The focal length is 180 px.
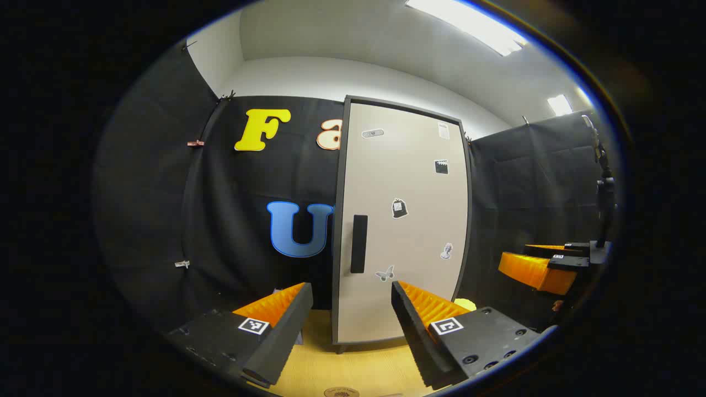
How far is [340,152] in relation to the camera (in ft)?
1.312

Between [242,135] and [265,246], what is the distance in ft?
2.228

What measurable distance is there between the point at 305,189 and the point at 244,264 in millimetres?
544

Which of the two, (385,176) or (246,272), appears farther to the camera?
(246,272)

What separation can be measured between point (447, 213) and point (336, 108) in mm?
940

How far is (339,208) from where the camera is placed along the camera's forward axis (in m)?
0.389

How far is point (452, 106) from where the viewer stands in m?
1.400

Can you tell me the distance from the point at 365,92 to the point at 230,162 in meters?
1.068

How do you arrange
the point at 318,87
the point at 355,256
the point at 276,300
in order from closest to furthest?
the point at 276,300 < the point at 355,256 < the point at 318,87

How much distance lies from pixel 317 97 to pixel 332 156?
53.1cm

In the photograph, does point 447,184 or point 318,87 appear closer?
point 447,184

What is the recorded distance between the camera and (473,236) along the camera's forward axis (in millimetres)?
1015

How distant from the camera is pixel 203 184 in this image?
67.9 cm

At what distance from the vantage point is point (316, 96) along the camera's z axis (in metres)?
0.964

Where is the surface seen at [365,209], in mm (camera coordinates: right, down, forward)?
(33, 21, 394)

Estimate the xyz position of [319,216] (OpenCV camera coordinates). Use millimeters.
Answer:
(-154, 88, 831)

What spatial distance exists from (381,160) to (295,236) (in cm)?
59.7

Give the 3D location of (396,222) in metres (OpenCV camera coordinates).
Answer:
(0.105, 0.057, 0.398)

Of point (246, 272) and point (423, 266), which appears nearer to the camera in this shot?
point (423, 266)

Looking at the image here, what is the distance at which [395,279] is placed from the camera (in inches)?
15.32

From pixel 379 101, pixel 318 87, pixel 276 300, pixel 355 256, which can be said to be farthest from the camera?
pixel 318 87

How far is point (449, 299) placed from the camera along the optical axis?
0.396 m

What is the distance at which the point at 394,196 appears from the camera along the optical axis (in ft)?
1.319
